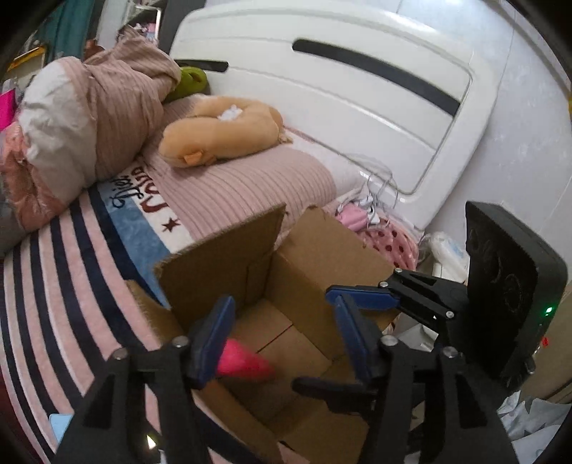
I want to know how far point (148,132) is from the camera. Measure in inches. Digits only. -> 16.9
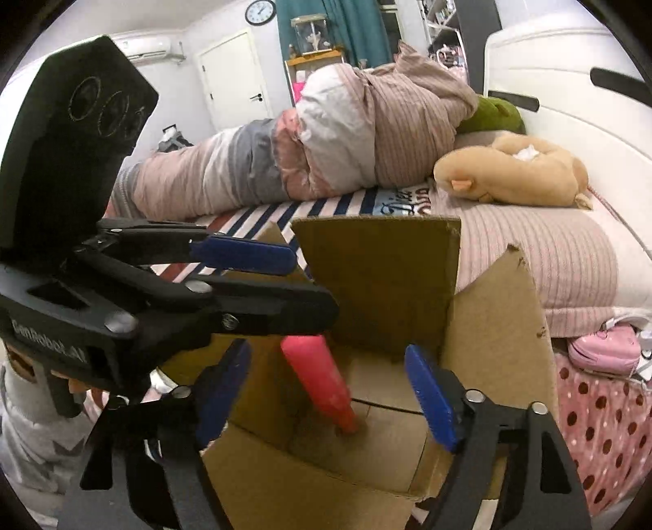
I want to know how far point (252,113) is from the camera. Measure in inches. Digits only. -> 105.9
